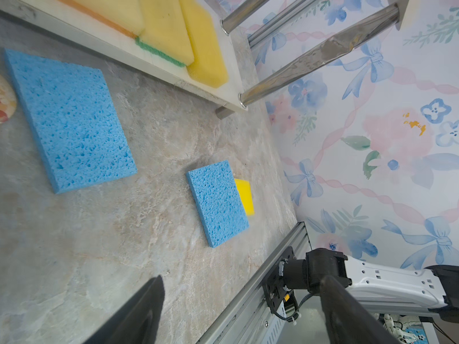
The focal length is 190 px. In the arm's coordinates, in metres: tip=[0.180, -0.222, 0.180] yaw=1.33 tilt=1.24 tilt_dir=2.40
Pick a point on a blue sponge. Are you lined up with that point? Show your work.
Blue sponge: at (61, 91)
Where the gripper would land if lowered straight down: (90, 291)
Gap right in the image ≈ -0.085 m
Gap up in the image ≈ 0.165 m
Image right, in the arm's axes = (cos(yaw), sin(yaw)) = (cos(1.33), sin(1.33)) = (0.238, 0.971)
Image up, in the arm's axes = (-sin(yaw), cos(yaw)) = (-0.971, 0.238)
Move = gap right × image right + gap up × image up = -0.085 × (0.238, 0.971) + 0.165 × (-0.971, 0.238) = (-0.180, -0.043) m
Goal = tip + move = (0.180, -0.222) + (-0.180, -0.043) = (0.000, -0.265) m
Distance to move = √((-0.180)² + (-0.043)²) = 0.185 m
Lined up (within 0.02 m)? 0.185 ≥ 0.02, so no
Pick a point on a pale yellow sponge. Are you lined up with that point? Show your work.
Pale yellow sponge: at (165, 36)
Where the gripper would land if lowered straight down: (90, 291)
Gap right in the image ≈ -0.038 m, ignoring height (the point only appears right of the landing spot because of the viewpoint)
Gap up in the image ≈ 0.243 m
Image right, in the arm's axes = (cos(yaw), sin(yaw)) = (cos(1.33), sin(1.33)) = (0.238, 0.971)
Image up, in the arm's axes = (-sin(yaw), cos(yaw)) = (-0.971, 0.238)
Move = gap right × image right + gap up × image up = -0.038 × (0.238, 0.971) + 0.243 × (-0.971, 0.238) = (-0.245, 0.021) m
Goal = tip + move = (0.180, -0.222) + (-0.245, 0.021) = (-0.065, -0.201) m
Distance to move = √((-0.245)² + 0.021²) = 0.246 m
Lined up (within 0.02 m)? 0.246 ≥ 0.02, so no
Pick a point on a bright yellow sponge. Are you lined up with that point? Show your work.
Bright yellow sponge: at (243, 185)
Where the gripper would land if lowered straight down: (90, 291)
Gap right in the image ≈ 0.215 m
Gap up in the image ≈ 0.182 m
Image right, in the arm's axes = (cos(yaw), sin(yaw)) = (cos(1.33), sin(1.33)) = (0.238, 0.971)
Image up, in the arm's axes = (-sin(yaw), cos(yaw)) = (-0.971, 0.238)
Move = gap right × image right + gap up × image up = 0.215 × (0.238, 0.971) + 0.182 × (-0.971, 0.238) = (-0.126, 0.252) m
Goal = tip + move = (0.180, -0.222) + (-0.126, 0.252) = (0.054, 0.030) m
Distance to move = √((-0.126)² + 0.252²) = 0.282 m
Lined up (within 0.02 m)? 0.282 ≥ 0.02, so no
